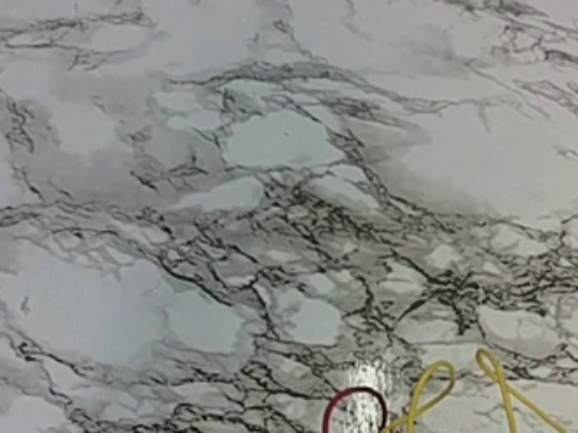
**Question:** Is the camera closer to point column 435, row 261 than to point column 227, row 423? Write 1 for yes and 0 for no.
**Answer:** 0

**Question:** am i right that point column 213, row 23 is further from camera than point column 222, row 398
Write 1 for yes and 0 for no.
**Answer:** 1

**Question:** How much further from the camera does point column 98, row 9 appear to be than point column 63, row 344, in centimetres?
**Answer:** 12.2 cm

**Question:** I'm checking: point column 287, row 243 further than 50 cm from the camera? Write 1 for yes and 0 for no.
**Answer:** 0

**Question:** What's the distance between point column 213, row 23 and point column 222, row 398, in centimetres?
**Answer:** 22.5 cm

